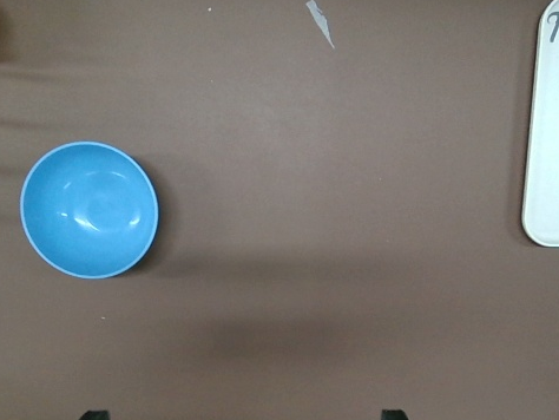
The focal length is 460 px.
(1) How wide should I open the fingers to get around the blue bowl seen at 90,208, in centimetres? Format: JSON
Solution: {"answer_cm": 13.3}
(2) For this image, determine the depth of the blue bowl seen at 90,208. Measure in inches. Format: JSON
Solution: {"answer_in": 19.1}
